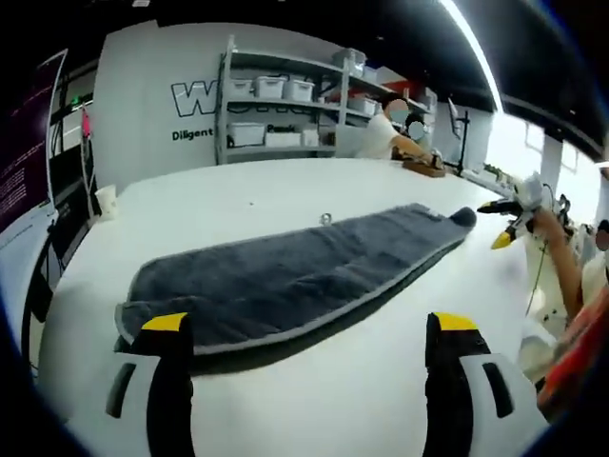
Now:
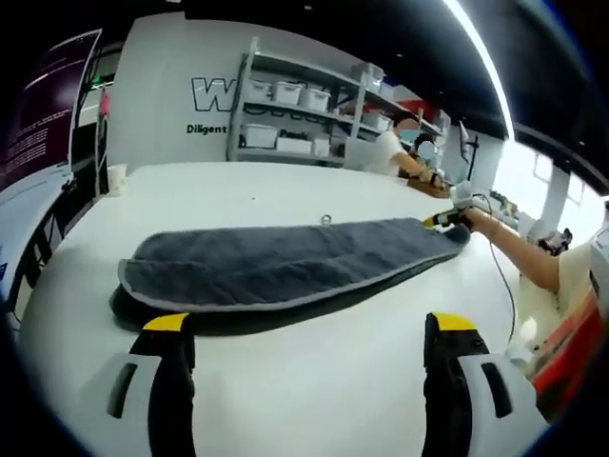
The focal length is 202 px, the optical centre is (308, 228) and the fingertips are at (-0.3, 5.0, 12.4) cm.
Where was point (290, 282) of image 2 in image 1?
[302, 302]
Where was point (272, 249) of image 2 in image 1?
[275, 263]
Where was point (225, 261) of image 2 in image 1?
[227, 285]
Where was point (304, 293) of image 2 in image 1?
[319, 313]
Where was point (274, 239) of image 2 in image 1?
[275, 250]
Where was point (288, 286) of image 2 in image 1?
[301, 307]
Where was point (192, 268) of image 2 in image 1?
[194, 304]
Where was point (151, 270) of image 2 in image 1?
[150, 311]
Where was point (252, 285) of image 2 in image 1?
[262, 312]
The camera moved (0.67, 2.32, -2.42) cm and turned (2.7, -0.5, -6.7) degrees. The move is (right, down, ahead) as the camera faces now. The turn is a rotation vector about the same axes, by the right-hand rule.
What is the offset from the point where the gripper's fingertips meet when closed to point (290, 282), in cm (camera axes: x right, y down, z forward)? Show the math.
In image 1: (302, 302)
Lens distortion: small
Corrected for the turn = (302, 302) rotated by (-2.7, 0.5, 6.7) degrees = (294, 312)
Disparity in y = 312 - 282 = 30 px
Pixels from centre = 312 - 228 = 84 px
Depth = (focal length * move down - pixels from centre * move ahead) / disparity = (202 * 2.32 - 84 * (-2.42)) / 30 = (468.64 - (-203.28)) / 30 = 671.92 / 30 = 22.4 cm
Right of the camera = (x - centre x) * depth / focal length = (290 - 308) * 22.4 / 202 = -2.0 cm
Down from the camera = (y - centre y) * depth / focal length = (282 - 228) * 22.4 / 202 = 6.0 cm
Offset = (right, down, depth) - fingertips = (-2.0, 6.0, 22.4) - (-0.3, 5.0, 12.4) = (-1.7, 1.0, 10.0) cm
Would closing now pinch that exact spot? no
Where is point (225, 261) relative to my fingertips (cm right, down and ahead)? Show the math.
In image 1: (227, 285)
Lens distortion: too large to triangulate
Estimated depth: about 25.3 cm
Right of the camera: about -11.1 cm
Down from the camera: about 4.4 cm
Offset = (right, down, depth) - fingertips = (-11.1, 4.4, 25.3) - (-0.3, 5.0, 12.4) = (-10.8, -0.6, 12.9) cm
Would closing now pinch that exact spot? no
